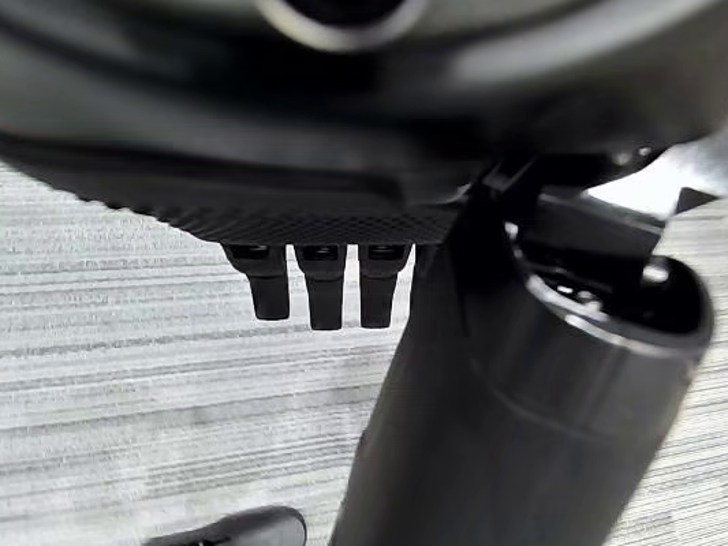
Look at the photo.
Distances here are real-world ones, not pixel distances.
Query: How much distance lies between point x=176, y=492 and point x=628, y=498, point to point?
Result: 0.58 meters
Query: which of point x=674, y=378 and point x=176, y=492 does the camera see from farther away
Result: point x=176, y=492
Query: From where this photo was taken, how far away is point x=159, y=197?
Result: 0.07 meters
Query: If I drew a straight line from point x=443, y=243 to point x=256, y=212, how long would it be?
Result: 0.04 meters
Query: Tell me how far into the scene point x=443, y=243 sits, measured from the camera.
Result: 0.09 meters
